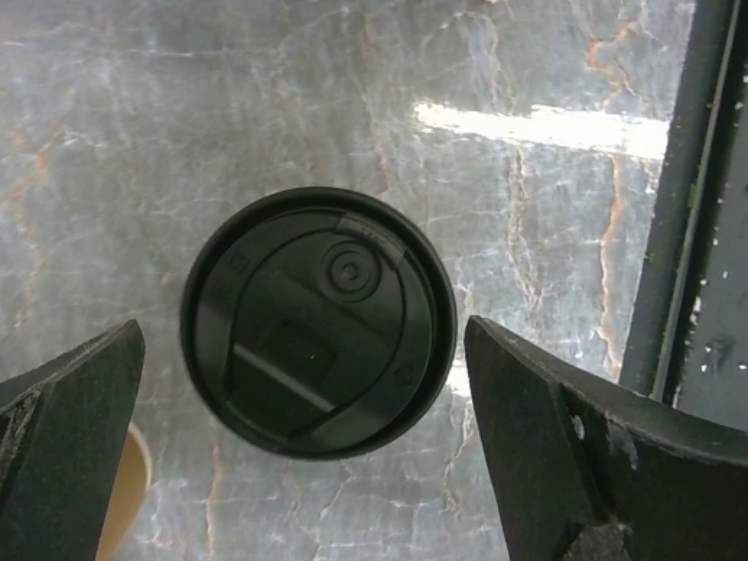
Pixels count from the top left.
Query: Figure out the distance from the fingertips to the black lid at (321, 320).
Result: 0.8 inches
